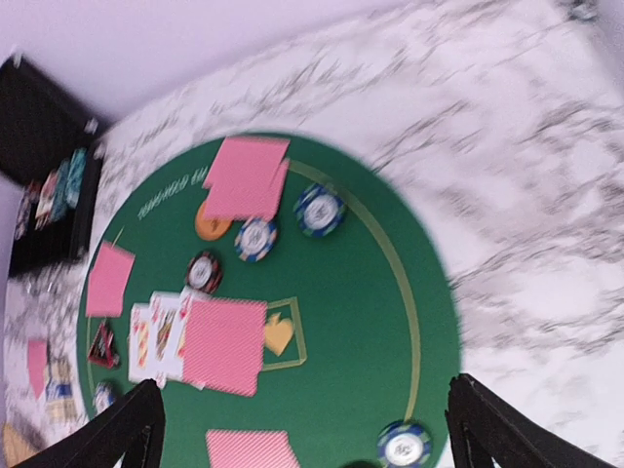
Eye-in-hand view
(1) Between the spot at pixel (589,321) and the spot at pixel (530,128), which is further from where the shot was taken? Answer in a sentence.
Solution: The spot at pixel (530,128) is deeper.
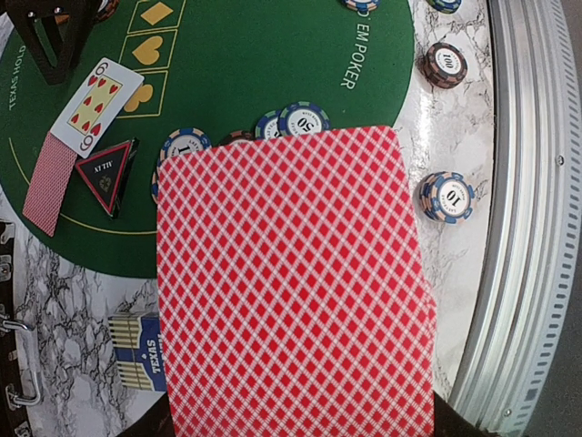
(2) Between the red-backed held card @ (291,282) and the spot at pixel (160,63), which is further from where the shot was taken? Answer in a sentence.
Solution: The spot at pixel (160,63) is deeper.
